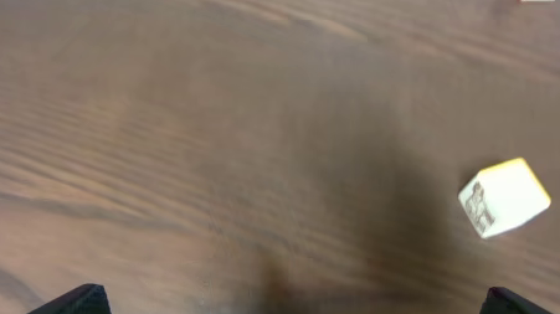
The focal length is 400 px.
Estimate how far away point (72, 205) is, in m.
0.237
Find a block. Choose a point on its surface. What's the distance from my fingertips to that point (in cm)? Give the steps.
Where the fingertips would meet: at (287, 307), depth ≈ 9.5 cm
Block: at (504, 199), depth ≈ 21.4 cm
Ahead = object depth − fingertip depth = 21.4 − 9.5 = 11.9 cm
Right of the fingertips ≈ 11.4 cm
Down from the fingertips ≈ -1.5 cm
Total distance = √(ahead² + right² + down²) = √(11.9² + 11.4² + (-1.5)²) = 16.5 cm
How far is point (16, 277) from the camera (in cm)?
21.6
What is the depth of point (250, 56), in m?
0.299
